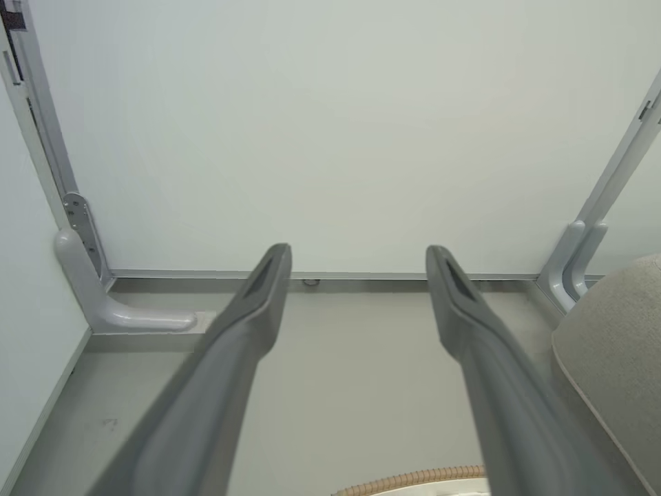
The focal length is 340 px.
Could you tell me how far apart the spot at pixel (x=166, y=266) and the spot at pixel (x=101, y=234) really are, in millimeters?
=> 119 millimeters.
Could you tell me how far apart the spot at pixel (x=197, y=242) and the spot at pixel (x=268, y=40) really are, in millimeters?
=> 363 millimeters.
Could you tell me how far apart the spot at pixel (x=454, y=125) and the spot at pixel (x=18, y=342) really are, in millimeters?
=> 661 millimeters.
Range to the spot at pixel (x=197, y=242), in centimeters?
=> 62.5 centimeters.
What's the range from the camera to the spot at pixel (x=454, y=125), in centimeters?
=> 54.1 centimeters.
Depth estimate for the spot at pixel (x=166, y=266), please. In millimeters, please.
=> 650 millimeters.
